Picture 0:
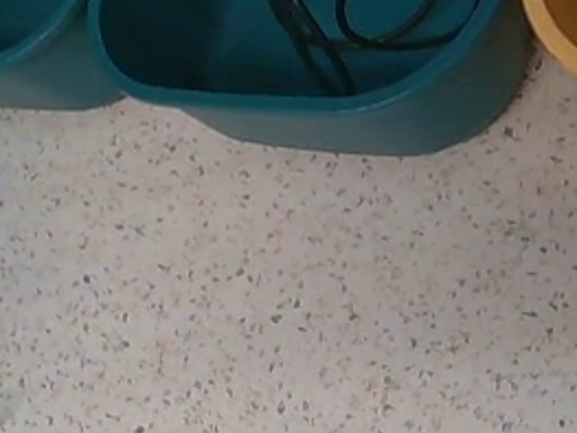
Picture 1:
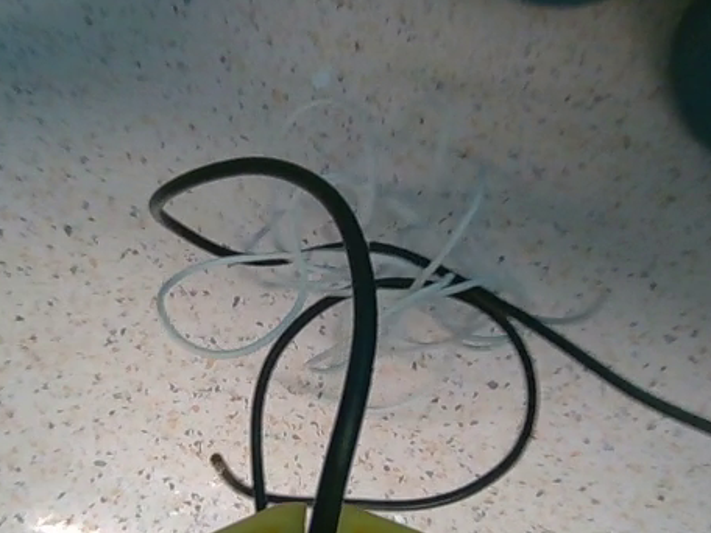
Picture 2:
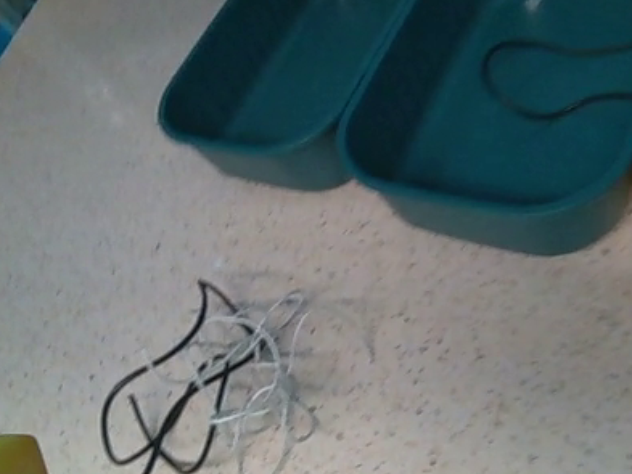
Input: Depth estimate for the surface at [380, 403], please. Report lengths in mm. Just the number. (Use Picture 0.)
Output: 295
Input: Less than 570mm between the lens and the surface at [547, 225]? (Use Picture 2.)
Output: Yes
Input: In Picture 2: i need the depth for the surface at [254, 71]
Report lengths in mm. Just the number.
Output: 520
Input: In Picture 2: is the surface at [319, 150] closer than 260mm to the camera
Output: No
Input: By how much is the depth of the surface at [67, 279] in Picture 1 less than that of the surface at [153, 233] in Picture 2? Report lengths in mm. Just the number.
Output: 262
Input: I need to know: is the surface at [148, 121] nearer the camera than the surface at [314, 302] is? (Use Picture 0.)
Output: No
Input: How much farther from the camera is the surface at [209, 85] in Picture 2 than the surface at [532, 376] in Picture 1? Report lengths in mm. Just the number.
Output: 253
